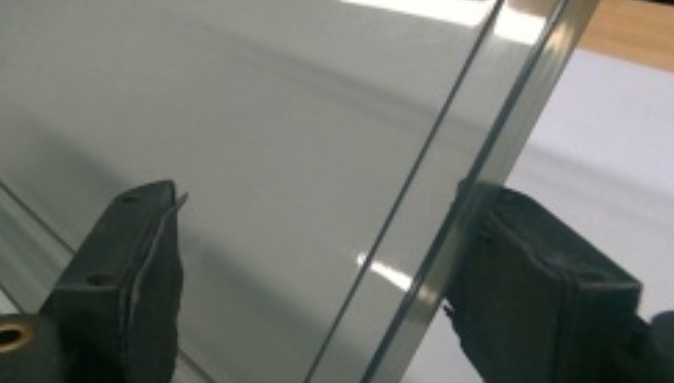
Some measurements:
| depth to the surface at (578, 101) (m) | 0.24 |
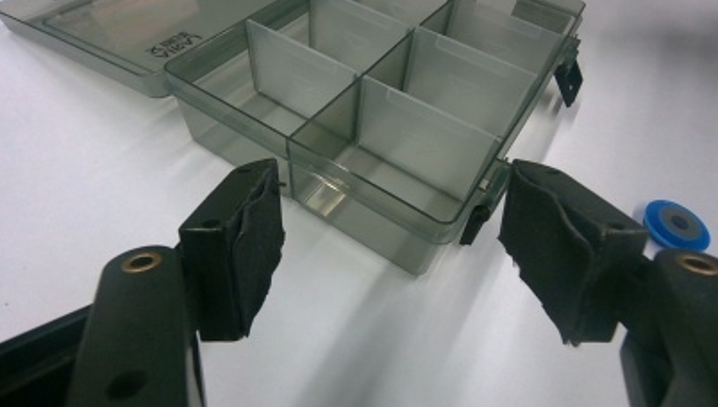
| depth to the surface at (547, 368) (m) | 0.14 |
